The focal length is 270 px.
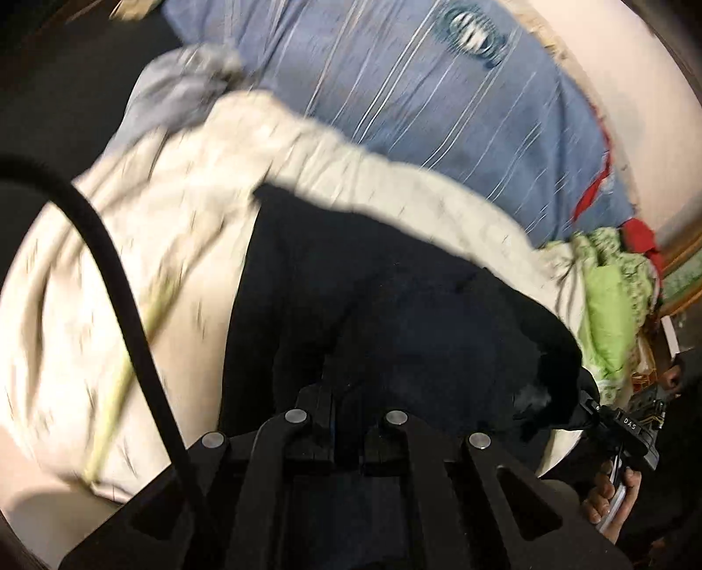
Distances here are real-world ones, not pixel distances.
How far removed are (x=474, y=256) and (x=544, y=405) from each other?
267 mm

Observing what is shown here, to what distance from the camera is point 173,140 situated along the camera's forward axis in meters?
0.200

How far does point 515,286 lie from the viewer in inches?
16.47

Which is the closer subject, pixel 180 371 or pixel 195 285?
pixel 180 371

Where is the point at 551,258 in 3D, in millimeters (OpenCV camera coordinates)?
(558, -100, 588)

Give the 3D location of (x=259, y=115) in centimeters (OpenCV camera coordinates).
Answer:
(-12.2, -24.7, 30.4)

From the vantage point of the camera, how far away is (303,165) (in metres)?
0.289

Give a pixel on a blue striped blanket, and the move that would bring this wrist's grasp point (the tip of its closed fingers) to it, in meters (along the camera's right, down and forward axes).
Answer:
(417,88), offset (0.120, -0.388, 0.226)

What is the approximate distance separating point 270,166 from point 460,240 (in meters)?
0.291

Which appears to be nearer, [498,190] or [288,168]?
[288,168]

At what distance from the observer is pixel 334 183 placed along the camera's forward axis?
0.989 feet

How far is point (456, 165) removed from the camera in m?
0.456

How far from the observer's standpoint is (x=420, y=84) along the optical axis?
0.352 meters

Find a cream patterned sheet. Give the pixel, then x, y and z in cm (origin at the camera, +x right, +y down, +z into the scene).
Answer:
[154,263], at (-12.8, -2.1, 14.7)

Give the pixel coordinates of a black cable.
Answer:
(123,307)

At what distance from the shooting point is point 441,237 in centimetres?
36.4

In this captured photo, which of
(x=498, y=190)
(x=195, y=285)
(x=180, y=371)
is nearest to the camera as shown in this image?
(x=180, y=371)

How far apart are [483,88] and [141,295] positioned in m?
0.589

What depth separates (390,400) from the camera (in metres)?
0.114

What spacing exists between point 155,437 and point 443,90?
0.583 metres

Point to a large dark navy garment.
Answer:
[395, 307]
